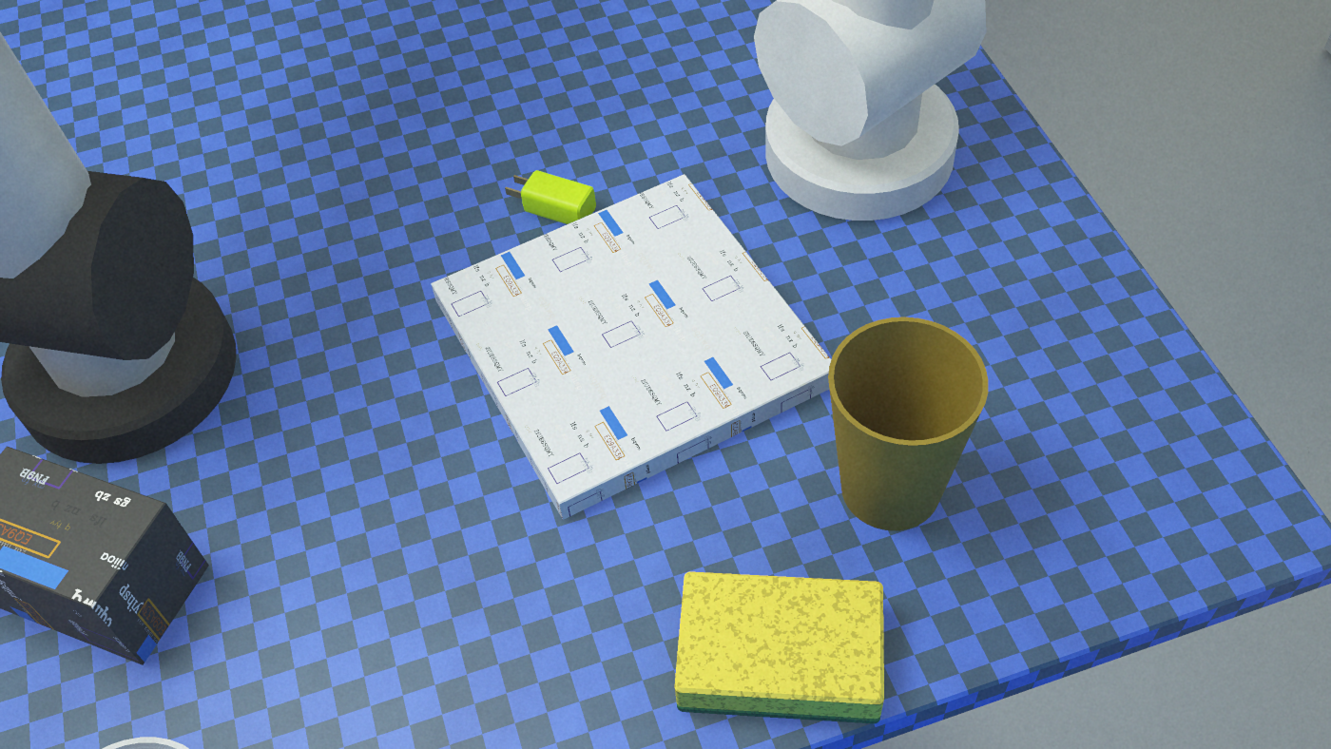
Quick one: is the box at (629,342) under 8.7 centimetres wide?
No

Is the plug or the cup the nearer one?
cup

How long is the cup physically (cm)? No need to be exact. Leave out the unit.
12

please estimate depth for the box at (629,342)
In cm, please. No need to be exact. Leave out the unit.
86

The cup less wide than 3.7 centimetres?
No

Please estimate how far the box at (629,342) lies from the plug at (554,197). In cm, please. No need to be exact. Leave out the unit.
14

